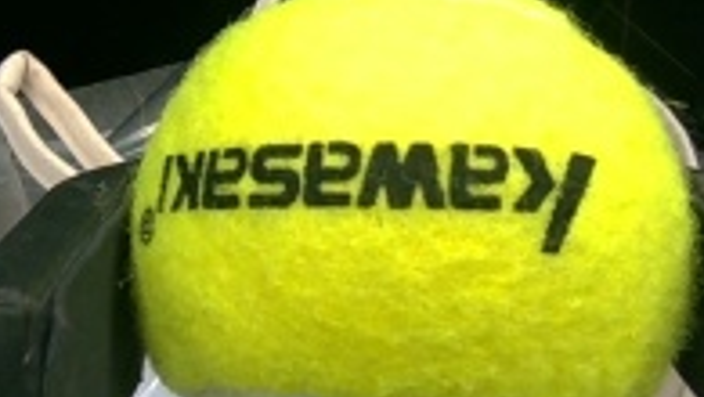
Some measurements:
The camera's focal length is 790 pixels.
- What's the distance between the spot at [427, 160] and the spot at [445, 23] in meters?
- 0.015 m.
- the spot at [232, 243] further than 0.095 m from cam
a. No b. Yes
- a.
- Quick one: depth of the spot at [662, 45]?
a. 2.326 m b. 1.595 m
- b.
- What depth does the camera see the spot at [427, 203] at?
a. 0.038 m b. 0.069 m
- b.
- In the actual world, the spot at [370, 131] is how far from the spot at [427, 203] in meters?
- 0.008 m.
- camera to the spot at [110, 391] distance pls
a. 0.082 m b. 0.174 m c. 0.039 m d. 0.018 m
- a.
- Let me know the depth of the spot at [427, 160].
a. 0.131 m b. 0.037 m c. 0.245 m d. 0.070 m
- d.
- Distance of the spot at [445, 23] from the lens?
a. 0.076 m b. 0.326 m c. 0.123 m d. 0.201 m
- a.
